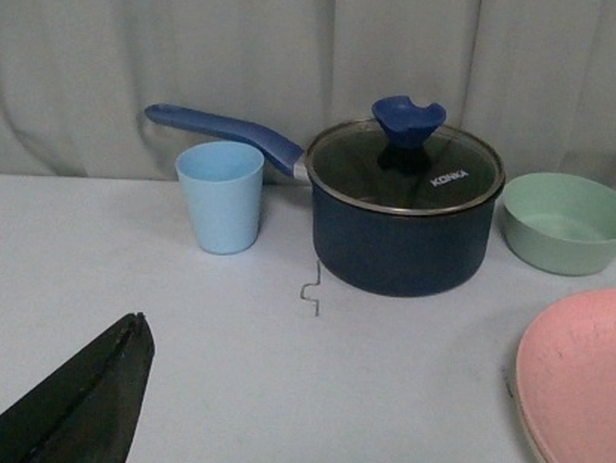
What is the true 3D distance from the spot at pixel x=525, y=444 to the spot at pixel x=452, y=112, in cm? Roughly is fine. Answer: 31 cm.
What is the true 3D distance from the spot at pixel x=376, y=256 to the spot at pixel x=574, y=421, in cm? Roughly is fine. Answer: 18 cm.
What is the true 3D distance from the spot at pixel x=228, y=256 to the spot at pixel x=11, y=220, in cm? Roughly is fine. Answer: 23 cm.
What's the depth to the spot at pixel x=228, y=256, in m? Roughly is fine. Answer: 0.56 m.
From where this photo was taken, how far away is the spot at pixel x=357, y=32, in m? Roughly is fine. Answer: 0.52 m.
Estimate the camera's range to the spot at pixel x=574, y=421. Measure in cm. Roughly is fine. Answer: 38 cm.
